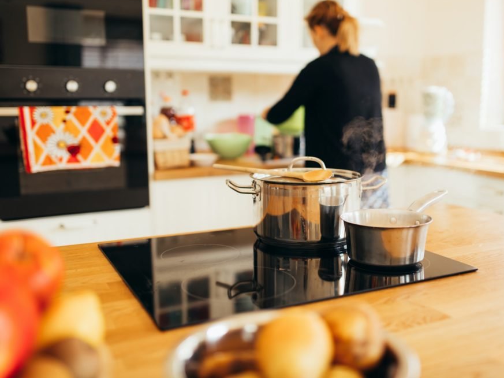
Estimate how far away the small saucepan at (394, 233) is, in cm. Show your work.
Opposite edges: (341, 218), (447, 192)
True size parallel to the image plane ~ 18.9 cm
Apparent size = sqrt((447 - 341)**2 + (218 - 192)**2) = 109 px
Focal length ~ 550 px
Distance = focal length * true size / apparent size = 550 * 18.9 / 109 = 95.4 cm
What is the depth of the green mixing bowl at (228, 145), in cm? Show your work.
Opposite edges: (206, 141), (252, 140)
True size parallel to the image plane ~ 23.5 cm
Apparent size = sqrt((252 - 206)**2 + (141 - 140)**2) = 46 px
Distance = focal length * true size / apparent size = 550 * 23.5 / 46 = 281.0 cm
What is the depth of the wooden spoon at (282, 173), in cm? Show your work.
Opposite edges: (215, 168), (333, 174)
True size parallel to the image plane ~ 23.9 cm
Apparent size = sqrt((333 - 215)**2 + (174 - 168)**2) = 118 px
Distance = focal length * true size / apparent size = 550 * 23.9 / 118 = 111.4 cm
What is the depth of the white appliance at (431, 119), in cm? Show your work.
Opposite edges: (436, 85), (425, 152)
True size parallel to the image plane ~ 39.5 cm
Apparent size = sqrt((436 - 425)**2 + (152 - 85)**2) = 68 px
Distance = focal length * true size / apparent size = 550 * 39.5 / 68 = 319.5 cm
